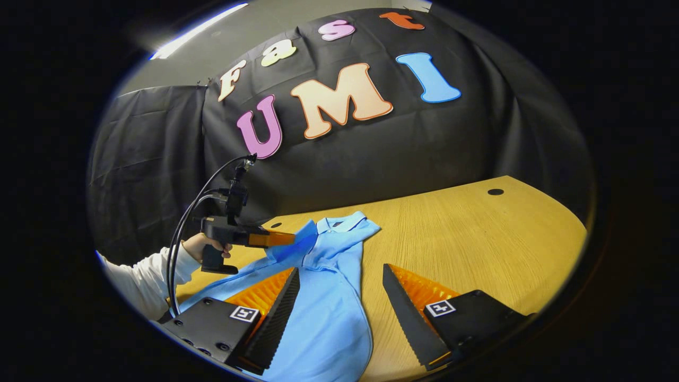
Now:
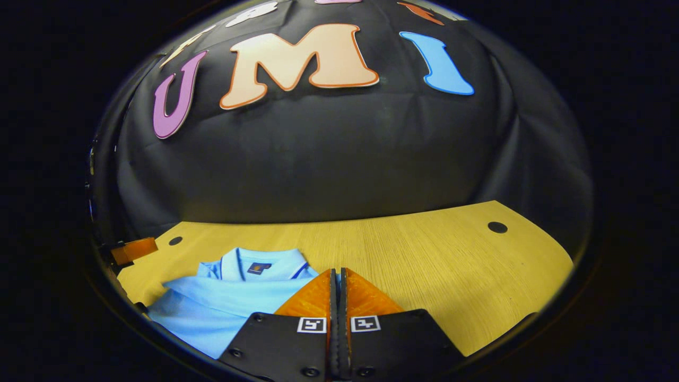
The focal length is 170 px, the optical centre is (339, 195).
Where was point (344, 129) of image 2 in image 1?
[380, 143]
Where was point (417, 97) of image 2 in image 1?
[419, 113]
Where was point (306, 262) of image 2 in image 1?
[364, 216]
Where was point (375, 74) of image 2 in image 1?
[390, 103]
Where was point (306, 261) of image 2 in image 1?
[364, 216]
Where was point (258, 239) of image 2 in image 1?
[338, 212]
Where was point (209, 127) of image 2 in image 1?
[298, 149]
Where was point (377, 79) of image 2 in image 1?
[392, 107]
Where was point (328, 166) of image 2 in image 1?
[376, 166]
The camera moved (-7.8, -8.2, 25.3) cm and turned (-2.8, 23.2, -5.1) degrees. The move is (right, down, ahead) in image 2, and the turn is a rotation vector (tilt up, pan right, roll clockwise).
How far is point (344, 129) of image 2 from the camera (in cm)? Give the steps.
Same point in image 1: (380, 143)
Lens distortion: too large to triangulate
Depth: about 33.0 cm
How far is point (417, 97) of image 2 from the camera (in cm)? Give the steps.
Same point in image 1: (419, 113)
Lens distortion: too large to triangulate
Depth: about 30.5 cm
